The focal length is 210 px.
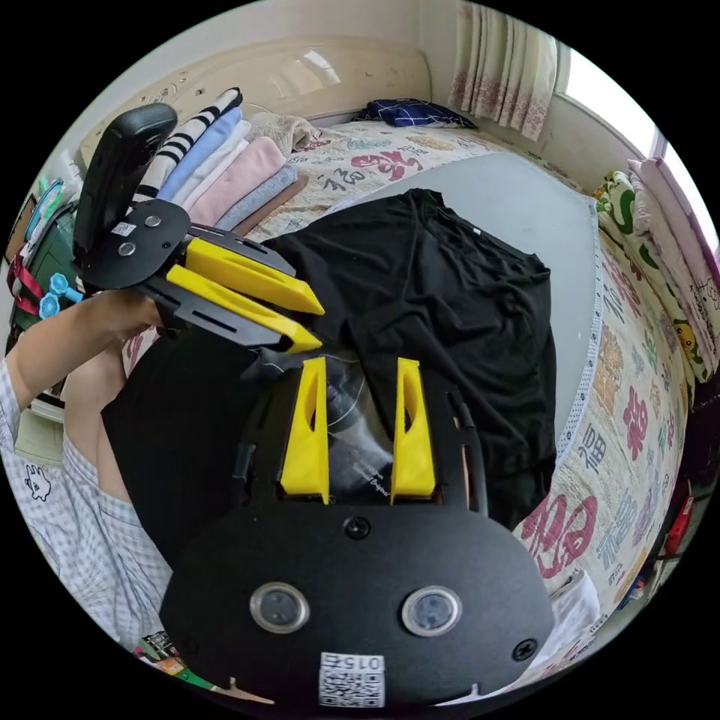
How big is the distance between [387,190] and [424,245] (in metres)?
0.210

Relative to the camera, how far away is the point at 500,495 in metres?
0.164

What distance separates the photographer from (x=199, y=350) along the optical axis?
0.800 feet

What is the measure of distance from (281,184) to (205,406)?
1.438ft

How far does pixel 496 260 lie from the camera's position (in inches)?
9.59

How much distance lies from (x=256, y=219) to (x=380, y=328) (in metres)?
0.366

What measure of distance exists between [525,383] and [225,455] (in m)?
0.349

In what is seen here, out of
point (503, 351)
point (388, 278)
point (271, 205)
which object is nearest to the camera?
point (503, 351)

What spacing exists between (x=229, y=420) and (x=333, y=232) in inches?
11.73

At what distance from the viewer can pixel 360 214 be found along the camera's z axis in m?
0.299

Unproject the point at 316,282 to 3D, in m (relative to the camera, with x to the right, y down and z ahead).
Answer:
(-0.051, -0.104, 0.253)

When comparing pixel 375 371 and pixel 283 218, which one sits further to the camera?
pixel 283 218

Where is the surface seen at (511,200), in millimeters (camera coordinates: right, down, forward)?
(363, -386, 328)

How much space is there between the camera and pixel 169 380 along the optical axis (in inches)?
9.17

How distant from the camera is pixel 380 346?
0.219 m

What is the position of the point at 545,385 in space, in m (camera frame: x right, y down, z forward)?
(0.226, 0.025, 0.194)

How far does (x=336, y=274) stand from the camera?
260 mm

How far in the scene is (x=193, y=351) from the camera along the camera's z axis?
0.802ft

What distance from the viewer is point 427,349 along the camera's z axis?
0.215 meters

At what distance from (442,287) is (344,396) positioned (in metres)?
0.179

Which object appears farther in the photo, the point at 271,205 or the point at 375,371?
the point at 271,205

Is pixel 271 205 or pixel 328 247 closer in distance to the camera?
pixel 328 247

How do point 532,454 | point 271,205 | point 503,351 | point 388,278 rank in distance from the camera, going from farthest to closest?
point 271,205 → point 388,278 → point 503,351 → point 532,454
